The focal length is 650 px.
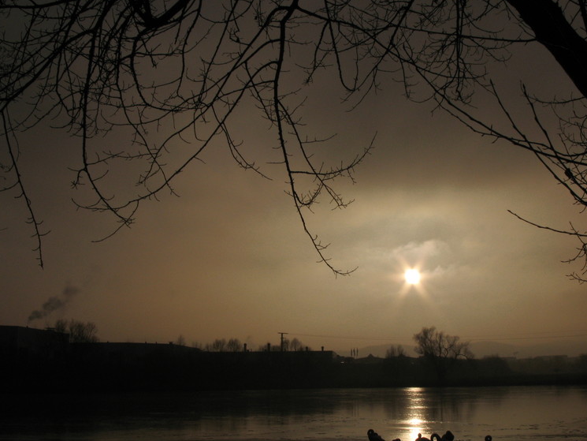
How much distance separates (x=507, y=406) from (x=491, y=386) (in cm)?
2968

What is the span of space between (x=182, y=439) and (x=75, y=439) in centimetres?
254

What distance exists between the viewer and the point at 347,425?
18665 millimetres

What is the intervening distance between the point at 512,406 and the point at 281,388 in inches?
1080

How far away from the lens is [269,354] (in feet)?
233

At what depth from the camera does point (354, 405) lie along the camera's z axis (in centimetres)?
2970

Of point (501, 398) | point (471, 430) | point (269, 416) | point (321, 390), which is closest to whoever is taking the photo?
point (471, 430)

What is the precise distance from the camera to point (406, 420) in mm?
20555

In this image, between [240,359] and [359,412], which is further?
[240,359]

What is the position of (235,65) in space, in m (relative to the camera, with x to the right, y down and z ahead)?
(-0.28, -0.76, 3.22)

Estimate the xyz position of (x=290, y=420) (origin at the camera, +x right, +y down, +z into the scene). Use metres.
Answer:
(-0.10, 6.35, 20.44)

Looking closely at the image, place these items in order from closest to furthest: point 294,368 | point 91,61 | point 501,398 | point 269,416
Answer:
1. point 91,61
2. point 269,416
3. point 501,398
4. point 294,368

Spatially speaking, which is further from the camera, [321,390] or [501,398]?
[321,390]

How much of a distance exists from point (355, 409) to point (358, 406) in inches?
92.6

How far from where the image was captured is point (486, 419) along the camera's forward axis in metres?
20.6

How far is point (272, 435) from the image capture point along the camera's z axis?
16.1 meters

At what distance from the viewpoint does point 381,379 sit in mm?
67285

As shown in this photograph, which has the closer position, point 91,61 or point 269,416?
point 91,61

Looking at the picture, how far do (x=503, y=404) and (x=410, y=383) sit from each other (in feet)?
115

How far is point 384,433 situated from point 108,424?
27.3ft

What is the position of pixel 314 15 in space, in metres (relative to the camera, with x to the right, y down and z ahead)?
(0.10, -0.98, 3.15)

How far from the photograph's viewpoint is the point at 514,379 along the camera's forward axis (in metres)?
62.3

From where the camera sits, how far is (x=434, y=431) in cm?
1691
